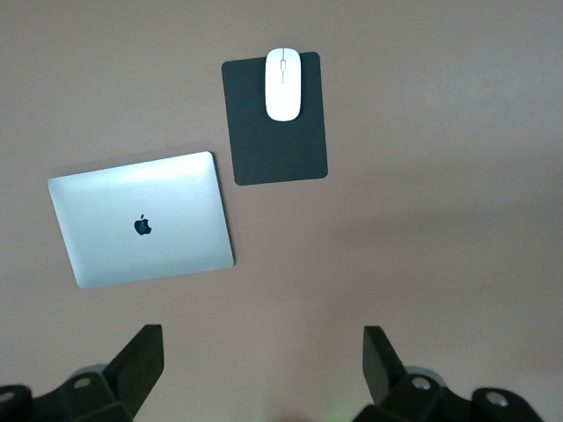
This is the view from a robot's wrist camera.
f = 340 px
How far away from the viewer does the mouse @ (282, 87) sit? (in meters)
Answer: 0.551 m
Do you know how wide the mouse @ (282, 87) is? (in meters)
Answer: 0.057 m
